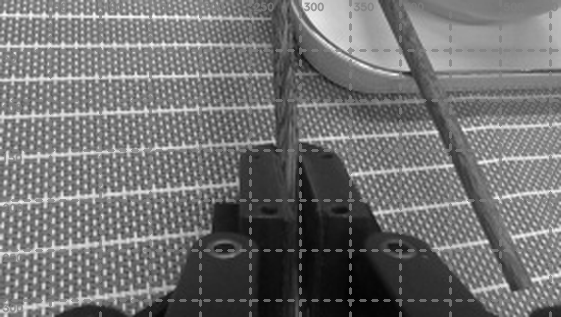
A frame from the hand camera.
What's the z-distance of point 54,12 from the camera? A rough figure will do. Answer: 5 inches.
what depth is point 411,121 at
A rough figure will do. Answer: 6 inches.
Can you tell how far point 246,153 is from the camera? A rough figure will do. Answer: 4 inches.
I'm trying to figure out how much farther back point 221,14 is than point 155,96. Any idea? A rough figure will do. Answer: 1 inch.
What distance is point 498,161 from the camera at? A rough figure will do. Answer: 6 inches.
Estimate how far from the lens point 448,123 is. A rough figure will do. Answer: 4 inches.
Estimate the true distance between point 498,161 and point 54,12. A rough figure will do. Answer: 6 inches.
